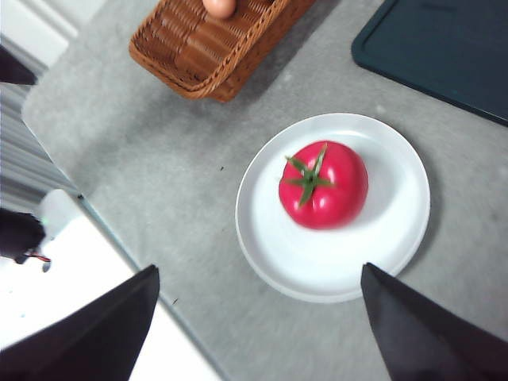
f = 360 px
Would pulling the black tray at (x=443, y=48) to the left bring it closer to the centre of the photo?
yes
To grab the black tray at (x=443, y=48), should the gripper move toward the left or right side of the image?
right
